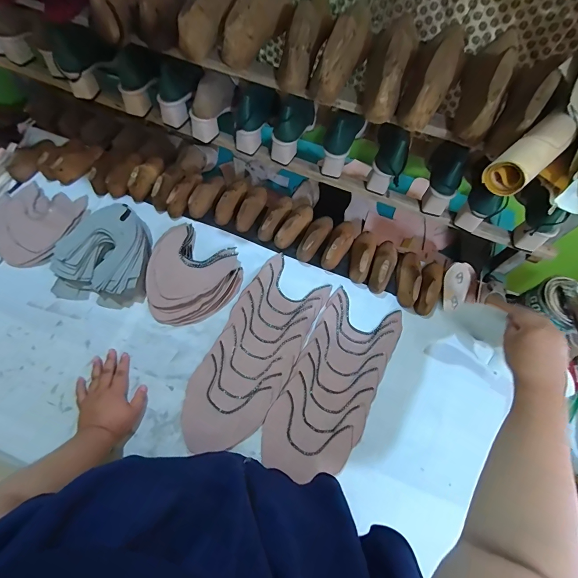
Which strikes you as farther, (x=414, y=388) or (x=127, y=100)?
(x=127, y=100)

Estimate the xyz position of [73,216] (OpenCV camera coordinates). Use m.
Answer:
(-0.523, -0.176, 0.788)

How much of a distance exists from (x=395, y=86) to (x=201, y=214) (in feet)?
1.631

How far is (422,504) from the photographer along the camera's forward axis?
0.595 m

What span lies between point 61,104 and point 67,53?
306 mm

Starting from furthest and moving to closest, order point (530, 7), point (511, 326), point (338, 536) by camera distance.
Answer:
point (530, 7)
point (511, 326)
point (338, 536)

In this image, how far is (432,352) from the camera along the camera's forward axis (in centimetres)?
68.7

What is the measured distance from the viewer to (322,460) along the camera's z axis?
23.73 inches

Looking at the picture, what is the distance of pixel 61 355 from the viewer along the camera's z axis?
26.20 inches

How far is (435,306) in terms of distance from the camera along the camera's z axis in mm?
720

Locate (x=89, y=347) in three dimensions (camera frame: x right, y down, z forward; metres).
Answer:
(-0.413, 0.120, 0.673)

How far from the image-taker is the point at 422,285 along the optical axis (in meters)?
0.711

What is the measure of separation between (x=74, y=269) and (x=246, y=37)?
22.18 inches

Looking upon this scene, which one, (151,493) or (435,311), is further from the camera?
(435,311)

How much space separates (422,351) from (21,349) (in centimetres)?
83.2

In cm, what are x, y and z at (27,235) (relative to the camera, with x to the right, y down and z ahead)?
(-61.0, -12.4, 75.8)

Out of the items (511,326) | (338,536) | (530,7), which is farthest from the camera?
(530,7)

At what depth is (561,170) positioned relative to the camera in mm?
453

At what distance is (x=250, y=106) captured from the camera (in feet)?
2.164

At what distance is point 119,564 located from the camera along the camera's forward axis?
0.215m

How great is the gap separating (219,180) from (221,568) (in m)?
0.767

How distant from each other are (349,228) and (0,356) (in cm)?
79.9

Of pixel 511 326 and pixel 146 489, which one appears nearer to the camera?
pixel 146 489
